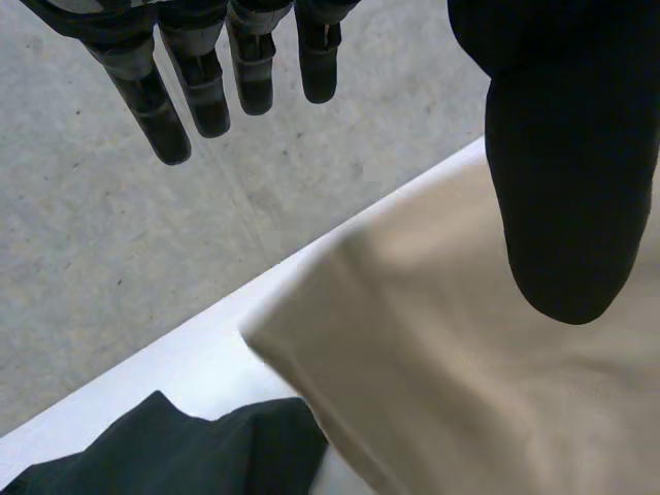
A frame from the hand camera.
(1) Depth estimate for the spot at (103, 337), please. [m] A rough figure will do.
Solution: about 0.56 m
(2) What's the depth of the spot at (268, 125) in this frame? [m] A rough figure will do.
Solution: about 0.64 m
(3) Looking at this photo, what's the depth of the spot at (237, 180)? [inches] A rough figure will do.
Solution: about 24 in
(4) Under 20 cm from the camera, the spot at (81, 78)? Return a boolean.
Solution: false
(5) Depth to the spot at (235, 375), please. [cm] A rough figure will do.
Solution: about 40 cm
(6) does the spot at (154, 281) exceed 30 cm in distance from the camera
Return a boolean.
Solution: true
